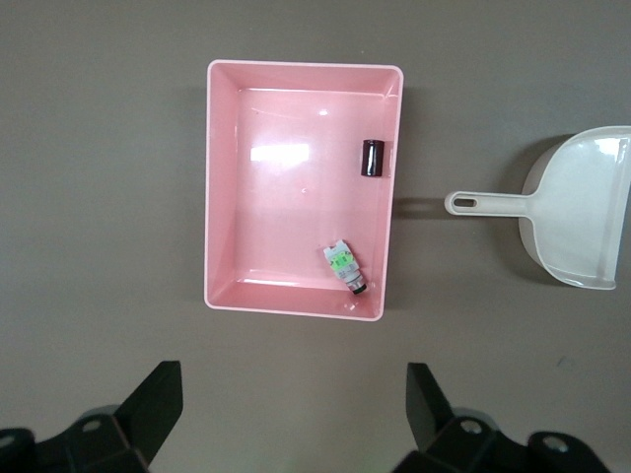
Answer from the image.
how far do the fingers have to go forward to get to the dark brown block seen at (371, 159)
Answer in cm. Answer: Estimated 39.5 cm.
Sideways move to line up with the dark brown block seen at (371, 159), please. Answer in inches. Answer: Should be 3.3 in right.
